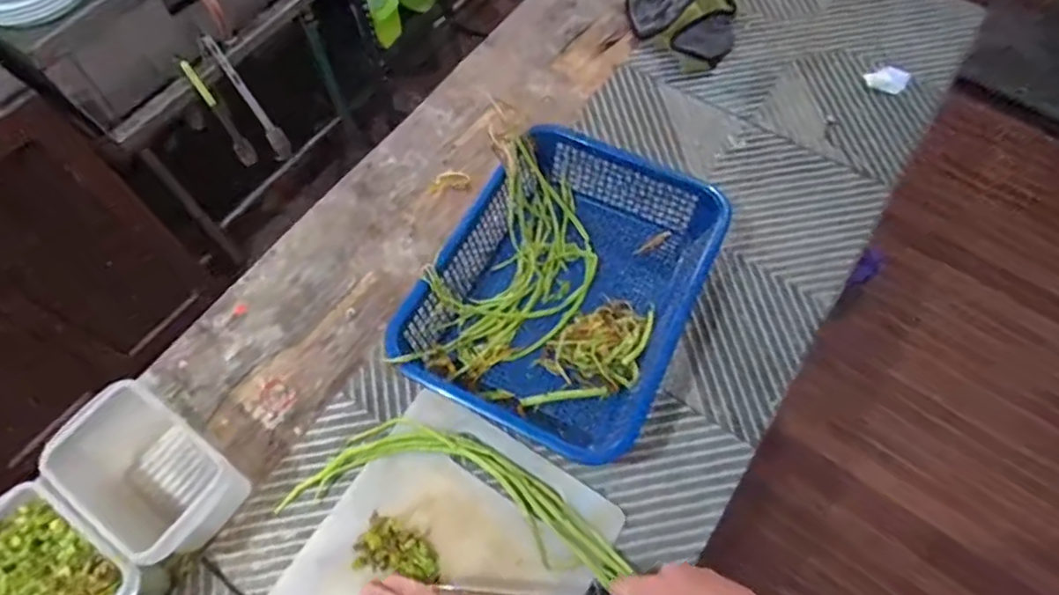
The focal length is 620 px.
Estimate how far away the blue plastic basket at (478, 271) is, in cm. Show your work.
Opposite edges: (627, 150), (497, 425)
Real size ~ 33.0 cm
Apparent size = sqrt((627 - 497)**2 + (425 - 150)**2) = 304 px
Distance = focal length * real size / apparent size = 620 * 33.0 / 304 = 67.3 cm
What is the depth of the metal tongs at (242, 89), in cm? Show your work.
Opposite edges: (207, 35), (288, 158)
Real size ~ 30.7 cm
Apparent size = sqrt((288 - 207)**2 + (158 - 35)**2) = 147 px
Distance = focal length * real size / apparent size = 620 * 30.7 / 147 = 129.5 cm
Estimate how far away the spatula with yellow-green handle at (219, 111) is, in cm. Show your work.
Opposite edges: (182, 59), (253, 164)
Real size ~ 26.0 cm
Apparent size = sqrt((253 - 182)**2 + (164 - 59)**2) = 127 px
Distance = focal length * real size / apparent size = 620 * 26.0 / 127 = 126.9 cm
